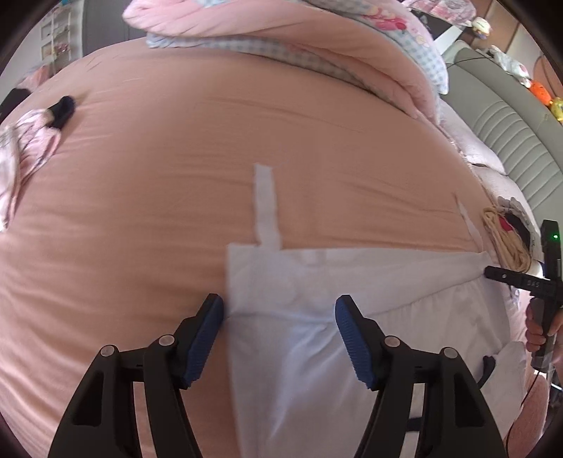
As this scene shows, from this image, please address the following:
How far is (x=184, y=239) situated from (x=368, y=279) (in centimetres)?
12.1

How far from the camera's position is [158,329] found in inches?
3.52

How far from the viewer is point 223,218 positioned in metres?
0.132

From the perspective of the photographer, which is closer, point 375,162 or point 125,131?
point 125,131

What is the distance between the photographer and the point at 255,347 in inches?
3.87

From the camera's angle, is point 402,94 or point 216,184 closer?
point 216,184

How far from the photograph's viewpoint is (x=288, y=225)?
0.142 meters

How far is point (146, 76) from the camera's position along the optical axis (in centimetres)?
23.4

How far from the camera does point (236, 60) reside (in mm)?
338

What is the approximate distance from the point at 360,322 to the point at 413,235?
136 mm

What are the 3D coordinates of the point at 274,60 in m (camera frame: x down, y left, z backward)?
(-0.445, 0.010, -0.397)

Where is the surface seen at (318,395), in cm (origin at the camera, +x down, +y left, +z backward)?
(8.1, -2.1, -9.1)

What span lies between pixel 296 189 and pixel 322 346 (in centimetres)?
11.3

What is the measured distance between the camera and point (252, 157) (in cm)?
17.0

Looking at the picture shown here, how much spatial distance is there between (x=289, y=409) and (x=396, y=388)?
0.206 ft

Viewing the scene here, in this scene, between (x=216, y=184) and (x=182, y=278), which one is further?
(x=216, y=184)

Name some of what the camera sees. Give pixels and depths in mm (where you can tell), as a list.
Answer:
- grey headboard (510, 123)
- pink bed sheet (158, 175): 137 mm
- pink crumpled garment (25, 155)
- rolled pink quilt (316, 38)
- white garment (316, 317): 114 mm

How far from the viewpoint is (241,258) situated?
0.399 ft
